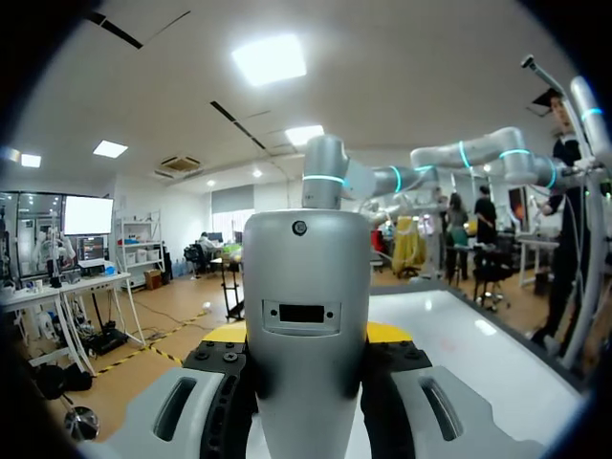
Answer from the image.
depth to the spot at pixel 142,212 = 3.46 m.
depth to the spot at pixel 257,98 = 1.96 m.
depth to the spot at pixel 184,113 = 1.82 m.
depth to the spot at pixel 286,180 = 5.15 m.
